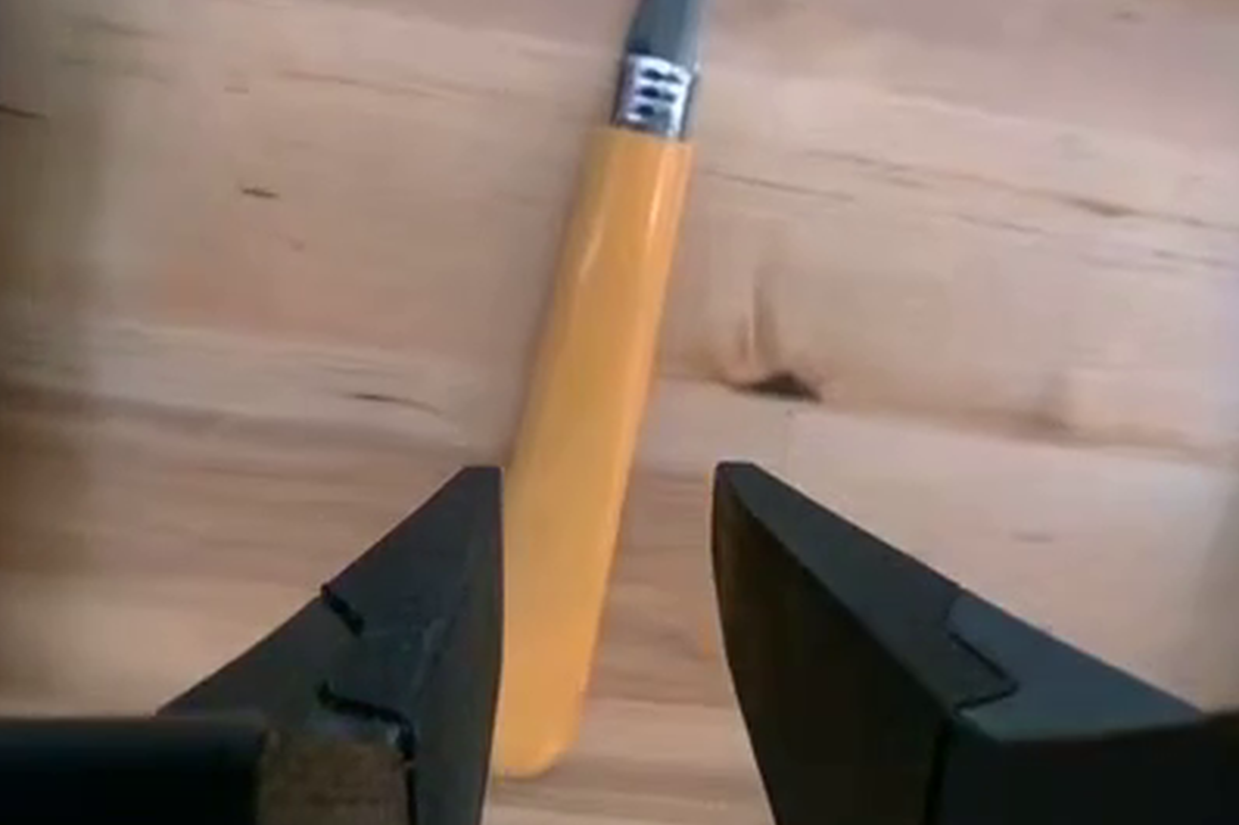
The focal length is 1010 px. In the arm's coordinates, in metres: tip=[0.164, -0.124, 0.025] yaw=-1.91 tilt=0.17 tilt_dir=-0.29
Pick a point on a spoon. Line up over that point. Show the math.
Spoon: at (605, 359)
Going straight down, the gripper lands at: (601, 418)
Error right in the image: about 0.000 m
Error up in the image: about 0.009 m
Image right, in the arm's axes = (cos(yaw), sin(yaw)) = (cos(-1.91), sin(-1.91)) = (-0.333, -0.943)
Image up, in the arm's axes = (-sin(yaw), cos(yaw)) = (0.943, -0.333)
Move = error right * image right + error up * image up = 0.000 * (-0.333, -0.943) + 0.009 * (0.943, -0.333) = (0.008, -0.003) m
New position = tip + move = (0.164, -0.124) + (0.008, -0.003) = (0.172, -0.127) m
Distance to move = sqrt(0.008^2 + (-0.003)^2) = 0.009 m
Lined up before the move (within 0.02 m)? 0.009 < 0.02, so yes
